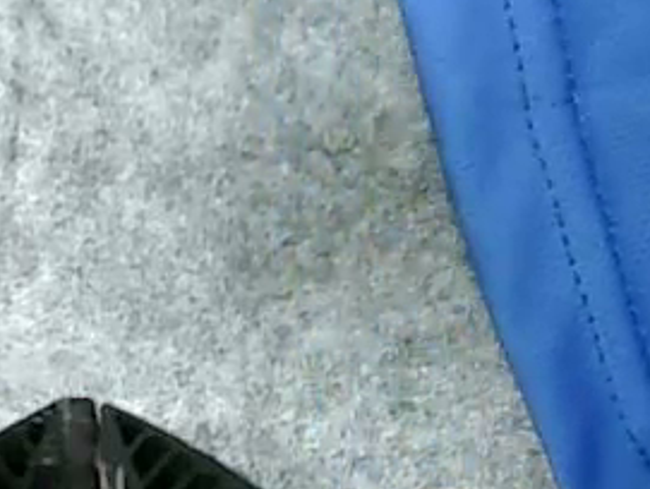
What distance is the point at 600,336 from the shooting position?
0.157m

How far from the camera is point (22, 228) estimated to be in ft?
0.498

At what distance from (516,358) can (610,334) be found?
13 mm

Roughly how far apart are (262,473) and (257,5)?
0.224ft

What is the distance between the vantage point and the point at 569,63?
14.8 centimetres

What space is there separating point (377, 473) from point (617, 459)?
33 mm

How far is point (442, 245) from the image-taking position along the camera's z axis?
0.158m

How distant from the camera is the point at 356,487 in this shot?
0.165 m

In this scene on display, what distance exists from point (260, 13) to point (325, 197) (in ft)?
0.089

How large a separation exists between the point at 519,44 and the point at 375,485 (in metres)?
0.067

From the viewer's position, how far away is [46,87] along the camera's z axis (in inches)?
5.76

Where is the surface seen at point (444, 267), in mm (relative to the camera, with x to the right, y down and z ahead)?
(17, 3, 158)

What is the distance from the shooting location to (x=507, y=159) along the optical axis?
0.489 feet

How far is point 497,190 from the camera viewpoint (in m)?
0.150

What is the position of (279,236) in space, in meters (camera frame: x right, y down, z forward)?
(-0.006, -0.001, 0.155)

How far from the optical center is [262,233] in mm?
155

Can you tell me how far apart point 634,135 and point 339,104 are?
0.038 meters

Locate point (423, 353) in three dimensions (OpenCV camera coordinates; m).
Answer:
(0.014, 0.016, 0.161)
